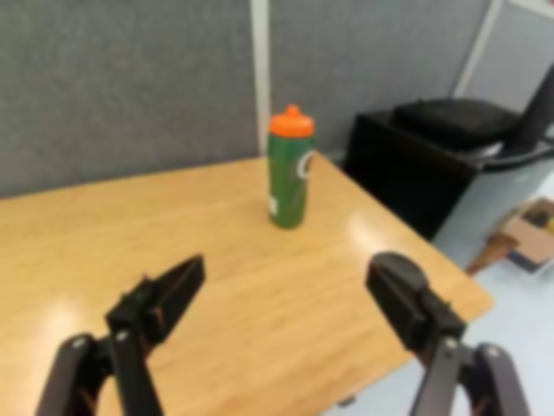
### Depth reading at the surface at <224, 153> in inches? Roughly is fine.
26 in.

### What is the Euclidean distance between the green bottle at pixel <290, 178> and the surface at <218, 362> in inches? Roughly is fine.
11 in.

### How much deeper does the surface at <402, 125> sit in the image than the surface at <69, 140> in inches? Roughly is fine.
7 in.

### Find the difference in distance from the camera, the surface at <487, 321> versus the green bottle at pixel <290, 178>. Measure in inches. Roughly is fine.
24 in.

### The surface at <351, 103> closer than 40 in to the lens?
Yes.

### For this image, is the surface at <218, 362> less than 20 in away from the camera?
Yes.

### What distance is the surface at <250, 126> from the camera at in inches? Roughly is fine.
25 in.

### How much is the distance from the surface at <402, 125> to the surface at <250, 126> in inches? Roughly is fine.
19 in.

